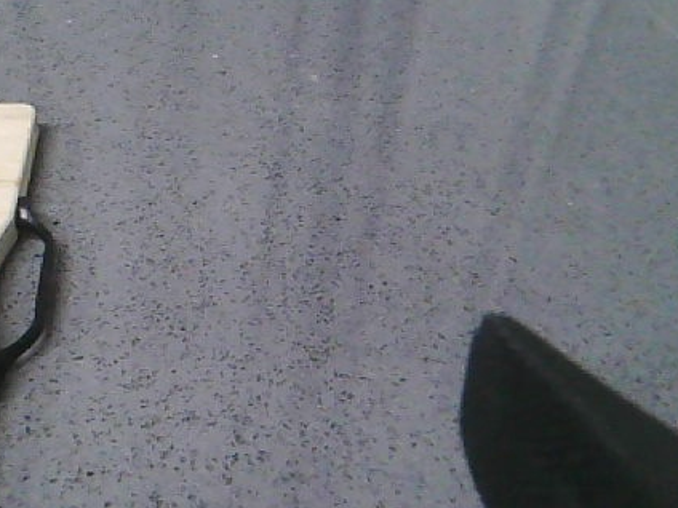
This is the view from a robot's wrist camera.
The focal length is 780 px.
fingertip-to-black loop handle seen at (27, 224) lateral offset: 4.0 inches left
forward distance from fingertips along the gripper's axis to the black loop handle seen at (27, 224): 10.1 inches
